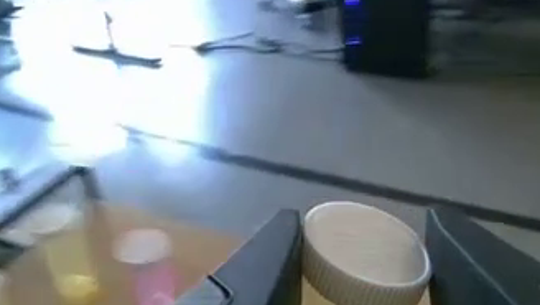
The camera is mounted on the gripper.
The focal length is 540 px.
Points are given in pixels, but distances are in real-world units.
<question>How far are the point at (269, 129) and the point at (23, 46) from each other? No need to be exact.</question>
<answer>Close to 192 cm.</answer>
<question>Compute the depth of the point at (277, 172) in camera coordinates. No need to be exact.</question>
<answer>217 cm or so.</answer>
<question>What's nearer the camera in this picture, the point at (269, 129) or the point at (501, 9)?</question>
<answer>I'd say the point at (269, 129).</answer>
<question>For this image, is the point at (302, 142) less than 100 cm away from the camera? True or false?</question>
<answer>false</answer>
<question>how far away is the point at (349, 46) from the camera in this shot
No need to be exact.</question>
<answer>The depth is 289 cm.</answer>
